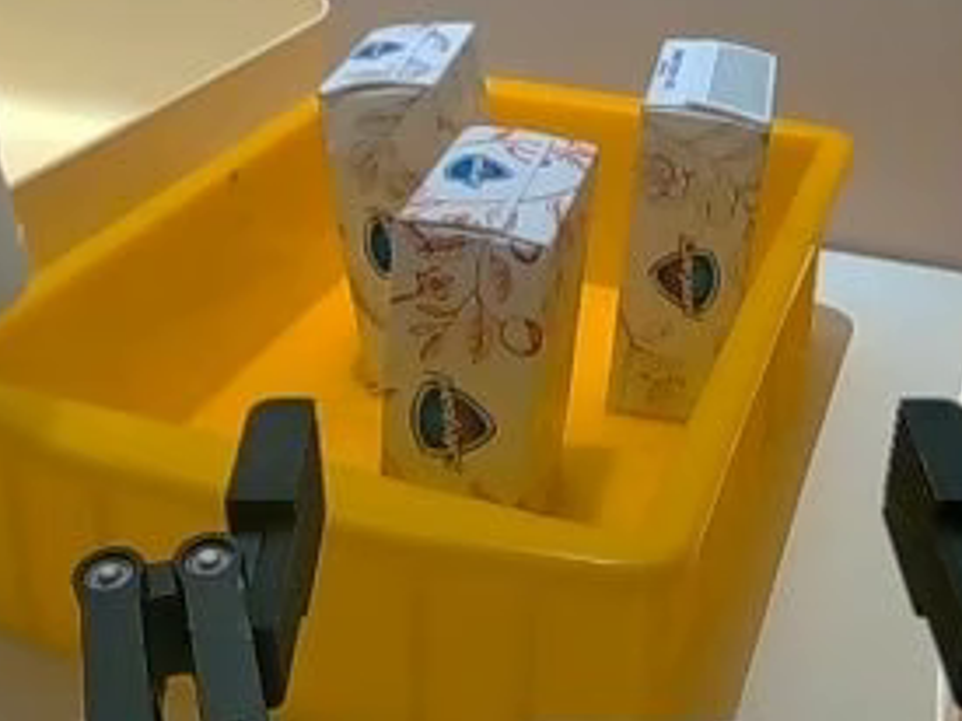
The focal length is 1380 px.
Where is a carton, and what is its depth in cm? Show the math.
Location: (708, 113)
Edges: (670, 418), (716, 43)
Span in the image = sqrt((716 - 670)**2 + (418 - 43)**2) = 378 px
Actual span ~ 11.1 cm
Depth = focal length * actual span / span in the image = 1380 * 11.1 / 378 = 40.5 cm
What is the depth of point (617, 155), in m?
0.468
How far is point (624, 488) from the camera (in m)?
0.380
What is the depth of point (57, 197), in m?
0.390
